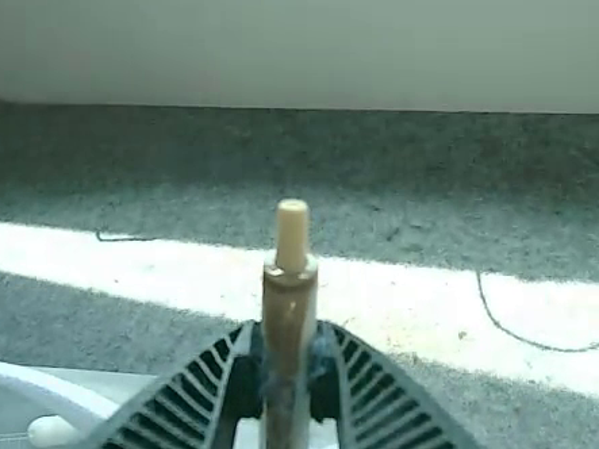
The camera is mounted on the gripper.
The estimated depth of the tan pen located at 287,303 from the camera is 114 mm.
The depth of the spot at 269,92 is 549 mm.
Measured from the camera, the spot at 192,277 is 447 mm away.
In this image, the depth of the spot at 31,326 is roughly 453 mm.
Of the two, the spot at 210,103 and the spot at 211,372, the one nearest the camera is the spot at 211,372.
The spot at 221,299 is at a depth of 427 mm.
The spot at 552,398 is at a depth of 326 mm.
